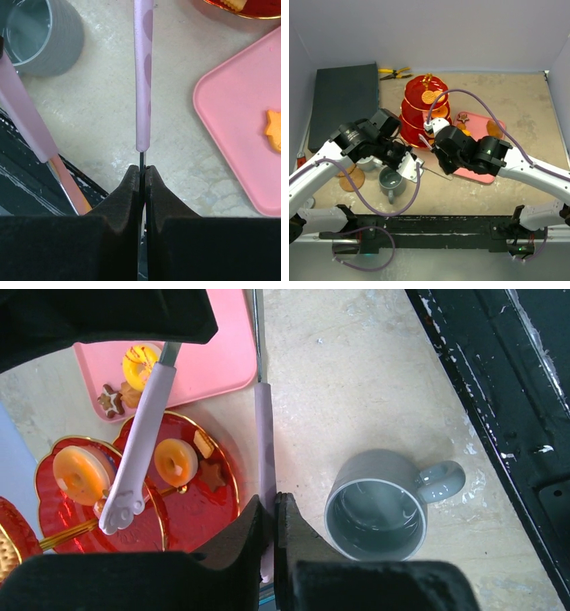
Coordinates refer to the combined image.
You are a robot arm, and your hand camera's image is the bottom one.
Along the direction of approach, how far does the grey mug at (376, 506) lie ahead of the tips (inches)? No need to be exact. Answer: approx. 4 in
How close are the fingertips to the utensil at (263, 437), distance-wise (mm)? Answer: approx. 35 mm
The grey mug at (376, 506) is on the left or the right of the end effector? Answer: right
